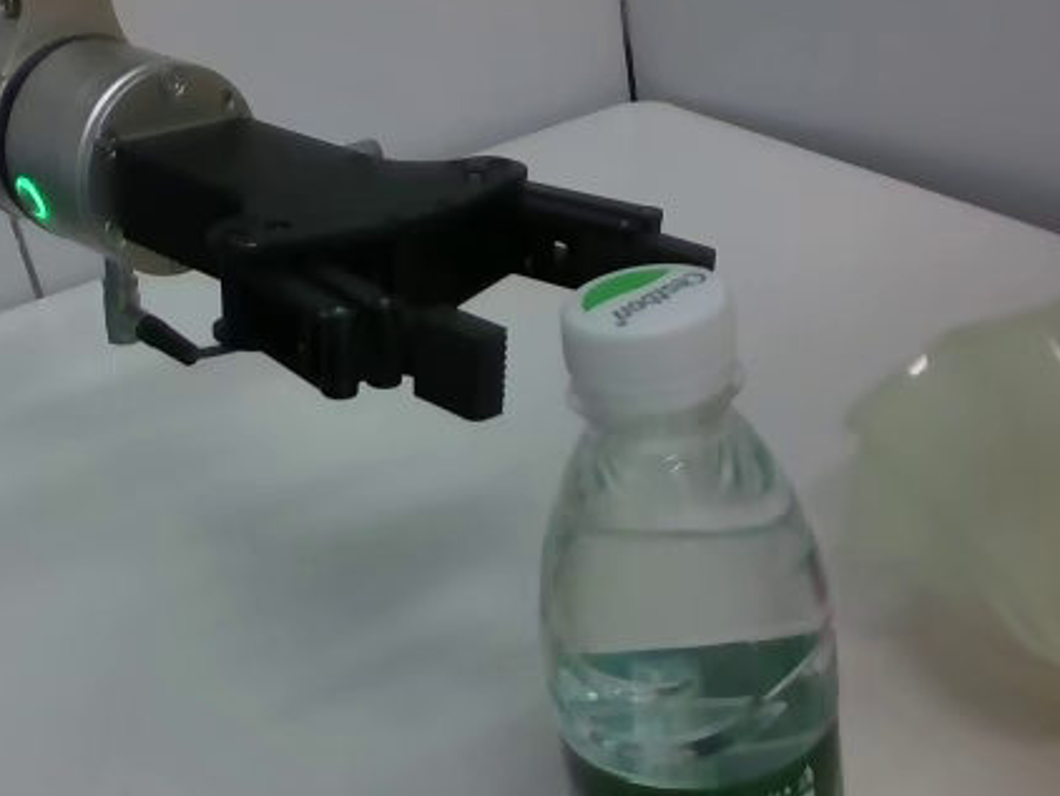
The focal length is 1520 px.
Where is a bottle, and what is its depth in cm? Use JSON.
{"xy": [686, 606], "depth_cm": 30.2}
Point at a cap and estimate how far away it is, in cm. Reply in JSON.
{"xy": [649, 335], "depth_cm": 27.8}
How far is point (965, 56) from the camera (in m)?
0.72
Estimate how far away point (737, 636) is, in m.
0.30
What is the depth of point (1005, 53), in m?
0.70
